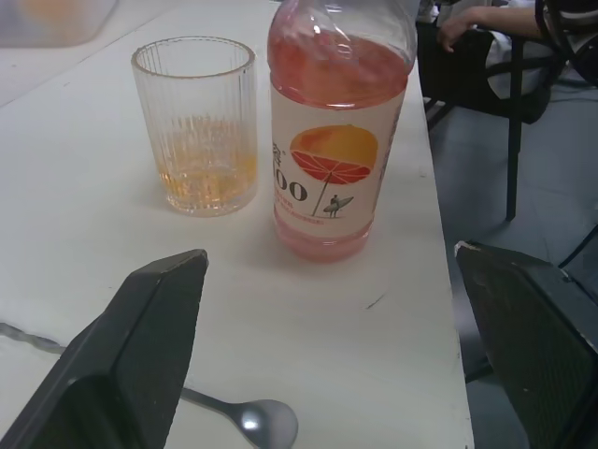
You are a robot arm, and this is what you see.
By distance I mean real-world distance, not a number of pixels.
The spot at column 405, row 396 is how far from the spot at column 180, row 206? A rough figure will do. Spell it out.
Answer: Seven inches.
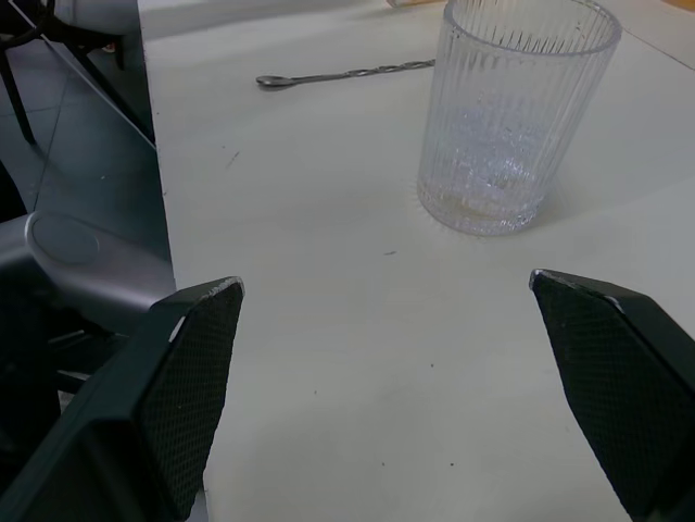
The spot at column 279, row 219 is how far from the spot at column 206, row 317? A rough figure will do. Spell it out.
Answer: Six inches.
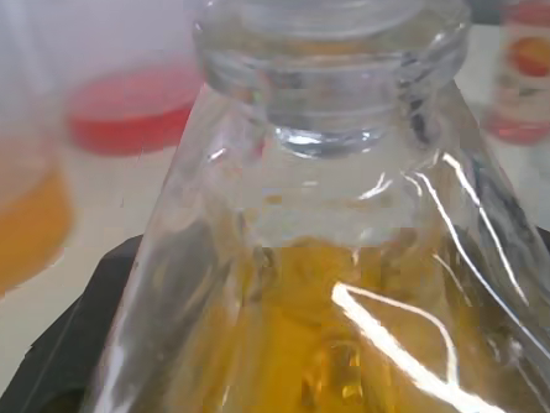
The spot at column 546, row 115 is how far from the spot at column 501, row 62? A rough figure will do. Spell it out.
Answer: Two inches.
